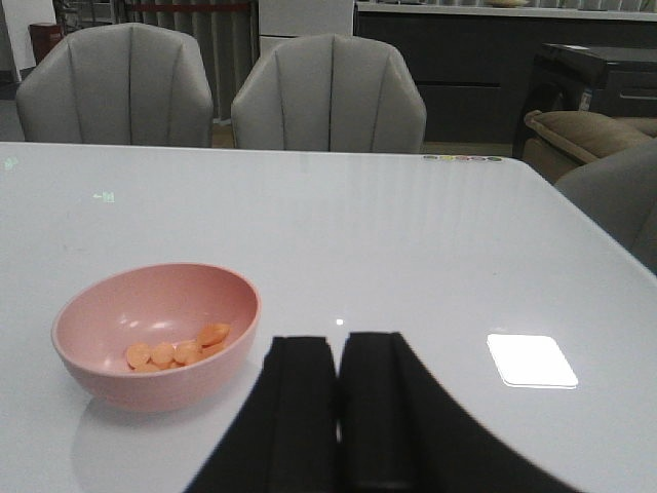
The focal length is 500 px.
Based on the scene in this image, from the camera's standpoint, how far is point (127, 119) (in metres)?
1.361

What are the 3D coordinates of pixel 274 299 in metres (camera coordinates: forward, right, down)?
(0.471, -0.048, 0.060)

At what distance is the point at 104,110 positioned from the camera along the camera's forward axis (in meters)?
1.337

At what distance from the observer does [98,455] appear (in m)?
0.310

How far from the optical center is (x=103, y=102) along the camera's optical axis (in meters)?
1.332

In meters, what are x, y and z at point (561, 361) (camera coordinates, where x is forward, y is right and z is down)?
(0.409, 0.189, 0.101)

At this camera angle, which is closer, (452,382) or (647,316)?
(452,382)

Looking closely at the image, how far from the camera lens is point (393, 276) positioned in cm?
51.9

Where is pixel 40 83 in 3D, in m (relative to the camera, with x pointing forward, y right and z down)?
(1.246, -0.696, -0.369)

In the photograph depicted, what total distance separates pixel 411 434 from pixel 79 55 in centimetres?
145.8

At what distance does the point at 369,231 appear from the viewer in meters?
0.614

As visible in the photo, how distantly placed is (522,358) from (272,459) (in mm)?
379

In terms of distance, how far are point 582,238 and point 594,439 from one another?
339 mm

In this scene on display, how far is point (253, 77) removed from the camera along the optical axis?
4.079 ft

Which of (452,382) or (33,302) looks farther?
(33,302)

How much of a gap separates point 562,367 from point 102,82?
51.12 inches

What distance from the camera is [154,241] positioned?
22.51 inches

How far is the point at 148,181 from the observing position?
743 millimetres

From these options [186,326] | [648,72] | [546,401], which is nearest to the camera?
[546,401]

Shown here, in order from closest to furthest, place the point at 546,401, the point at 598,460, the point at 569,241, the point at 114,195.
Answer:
the point at 598,460 < the point at 546,401 < the point at 569,241 < the point at 114,195

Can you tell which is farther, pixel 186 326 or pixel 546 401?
pixel 186 326

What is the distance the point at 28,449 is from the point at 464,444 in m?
0.329

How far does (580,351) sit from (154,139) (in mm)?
1196
